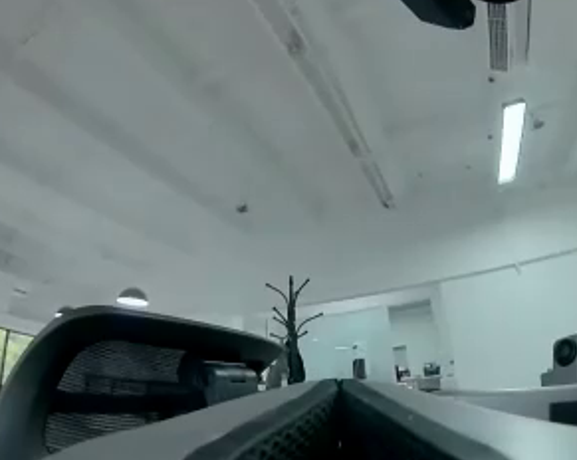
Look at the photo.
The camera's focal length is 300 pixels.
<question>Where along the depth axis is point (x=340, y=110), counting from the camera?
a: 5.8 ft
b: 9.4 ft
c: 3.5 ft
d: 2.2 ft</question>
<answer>b</answer>
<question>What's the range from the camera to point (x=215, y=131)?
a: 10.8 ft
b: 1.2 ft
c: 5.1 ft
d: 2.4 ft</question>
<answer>a</answer>
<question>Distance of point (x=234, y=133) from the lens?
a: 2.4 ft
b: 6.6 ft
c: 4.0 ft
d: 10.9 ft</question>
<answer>d</answer>
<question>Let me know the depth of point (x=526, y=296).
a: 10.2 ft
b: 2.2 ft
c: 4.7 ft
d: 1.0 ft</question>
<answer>a</answer>
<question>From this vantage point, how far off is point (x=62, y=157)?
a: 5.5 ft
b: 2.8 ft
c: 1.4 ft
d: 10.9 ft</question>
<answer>d</answer>
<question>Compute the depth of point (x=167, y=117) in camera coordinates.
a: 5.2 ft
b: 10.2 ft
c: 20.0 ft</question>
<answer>b</answer>
